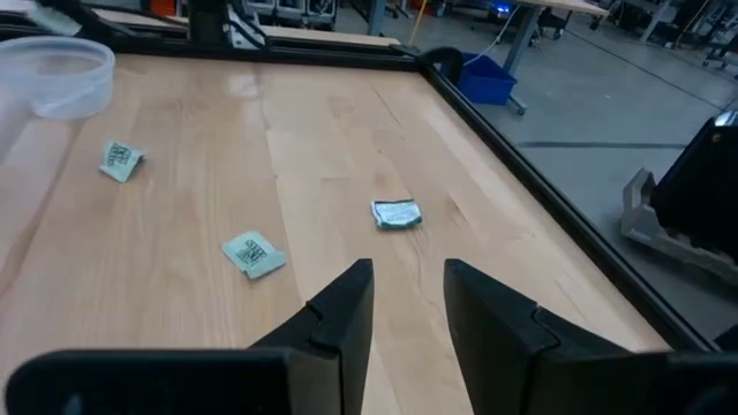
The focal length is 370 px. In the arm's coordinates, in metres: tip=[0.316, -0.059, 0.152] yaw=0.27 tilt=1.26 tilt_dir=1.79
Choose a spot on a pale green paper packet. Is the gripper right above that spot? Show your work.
Pale green paper packet: at (249, 251)
Spot straight below the gripper: below the image
Error right in the image ≈ -0.087 m
Error up in the image ≈ 0.142 m
Image right, in the arm's axes = (cos(yaw), sin(yaw)) = (cos(0.27), sin(0.27)) = (0.964, 0.267)
Image up, in the arm's axes = (-sin(yaw), cos(yaw)) = (-0.267, 0.964)
Move = error right × image right + error up × image up = -0.087 × (0.964, 0.267) + 0.142 × (-0.267, 0.964) = (-0.122, 0.114) m
New position = tip + move = (0.316, -0.059) + (-0.122, 0.114) = (0.194, 0.055) m
Distance to move = √((-0.122)² + 0.114²) = 0.167 m
Lined up (within 0.02 m)? 0.167 ≥ 0.02, so no
